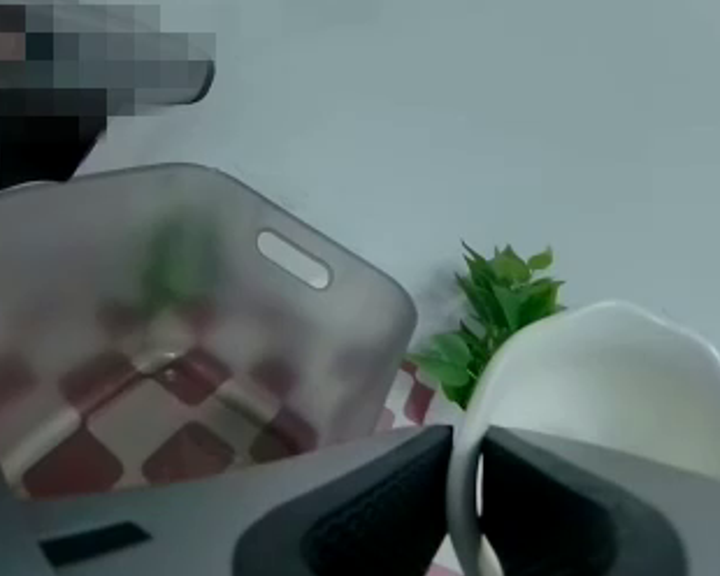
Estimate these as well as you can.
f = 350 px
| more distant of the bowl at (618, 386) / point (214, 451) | Point (214, 451). |
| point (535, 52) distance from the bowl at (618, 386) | 17.2 inches. |
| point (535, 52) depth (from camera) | 13.7 inches. |
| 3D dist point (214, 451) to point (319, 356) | 5.7 inches. |
